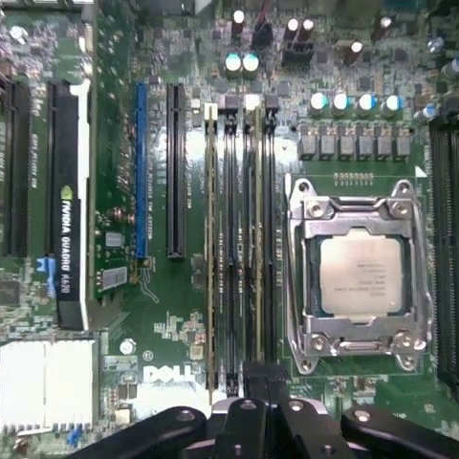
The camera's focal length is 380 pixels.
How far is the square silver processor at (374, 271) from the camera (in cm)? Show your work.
Real span: about 7.6 cm
Endpoints: (285, 274), (425, 270)
Apparent span = sqrt((425 - 285)^2 + (274 - 270)^2) = 140 px
Depth = focal length * real span / apparent span = 380 * 7.6 / 140 = 20.6 cm
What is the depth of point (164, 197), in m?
0.201
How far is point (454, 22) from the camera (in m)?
0.215
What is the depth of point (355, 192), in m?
0.206
